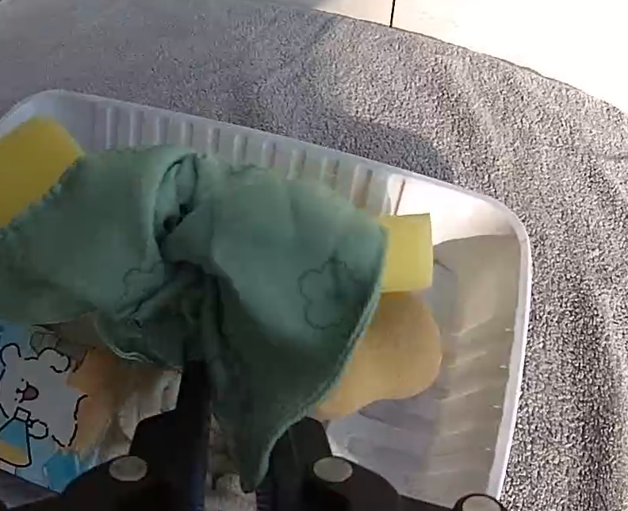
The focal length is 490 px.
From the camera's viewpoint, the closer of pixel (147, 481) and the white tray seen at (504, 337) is pixel (147, 481).
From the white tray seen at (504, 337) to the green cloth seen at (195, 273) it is 12.5cm.
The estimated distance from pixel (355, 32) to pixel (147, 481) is 35.6cm.
